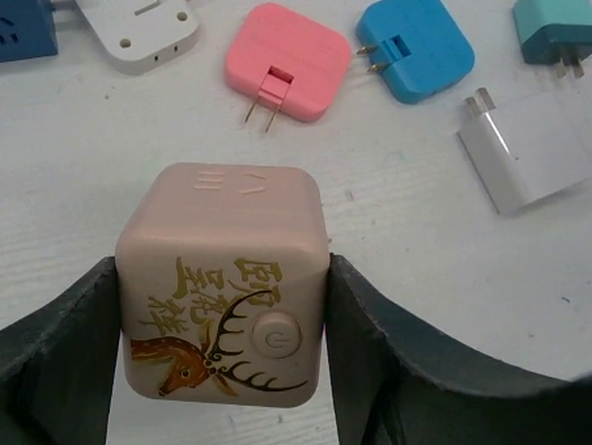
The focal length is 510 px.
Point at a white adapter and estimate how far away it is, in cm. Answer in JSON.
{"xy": [523, 145], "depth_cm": 27.8}
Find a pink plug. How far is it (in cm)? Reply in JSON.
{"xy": [288, 60], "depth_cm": 28.5}
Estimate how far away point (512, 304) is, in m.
0.28
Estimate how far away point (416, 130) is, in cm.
30.2
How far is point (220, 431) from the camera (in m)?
0.24
